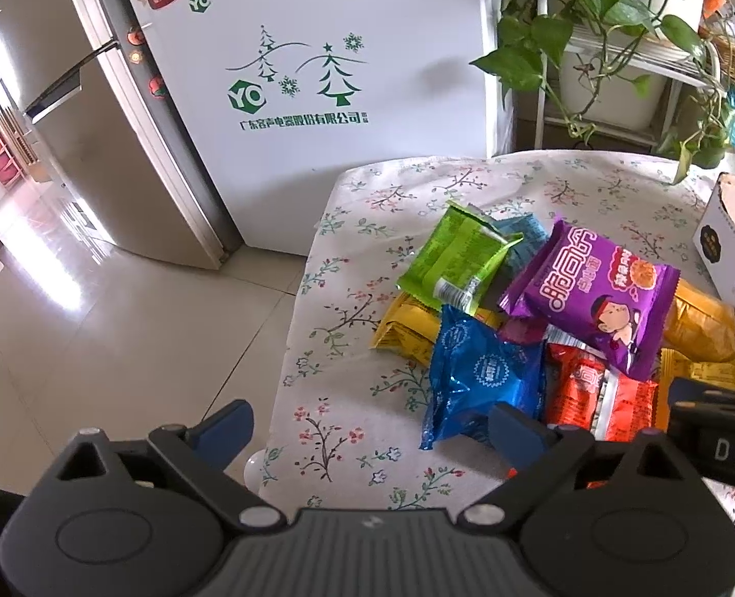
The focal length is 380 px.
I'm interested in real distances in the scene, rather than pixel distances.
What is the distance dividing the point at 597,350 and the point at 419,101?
343 mm

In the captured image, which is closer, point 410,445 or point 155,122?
point 410,445

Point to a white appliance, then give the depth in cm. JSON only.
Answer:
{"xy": [315, 72], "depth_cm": 42.3}

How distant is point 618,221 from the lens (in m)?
0.34

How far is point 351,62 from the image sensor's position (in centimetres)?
39.6

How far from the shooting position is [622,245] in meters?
0.31

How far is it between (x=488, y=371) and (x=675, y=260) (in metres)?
0.27

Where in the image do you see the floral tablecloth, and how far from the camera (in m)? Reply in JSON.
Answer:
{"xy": [376, 214], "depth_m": 0.403}

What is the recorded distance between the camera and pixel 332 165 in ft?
1.78

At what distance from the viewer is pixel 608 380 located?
202 millimetres

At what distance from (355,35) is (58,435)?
997 millimetres

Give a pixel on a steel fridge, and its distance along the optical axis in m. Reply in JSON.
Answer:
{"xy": [83, 138], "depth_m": 0.610}

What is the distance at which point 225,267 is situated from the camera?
33.13 inches

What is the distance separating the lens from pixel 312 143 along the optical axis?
52.4cm

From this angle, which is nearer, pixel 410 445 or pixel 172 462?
pixel 172 462

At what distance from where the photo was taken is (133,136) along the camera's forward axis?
0.54 m

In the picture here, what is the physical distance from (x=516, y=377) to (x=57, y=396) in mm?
1046

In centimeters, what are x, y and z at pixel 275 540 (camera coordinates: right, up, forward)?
(-1.5, -3.9, 5.2)

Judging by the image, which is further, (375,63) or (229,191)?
(229,191)

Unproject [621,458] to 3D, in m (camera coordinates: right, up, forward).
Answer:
(0.063, -0.039, 0.073)
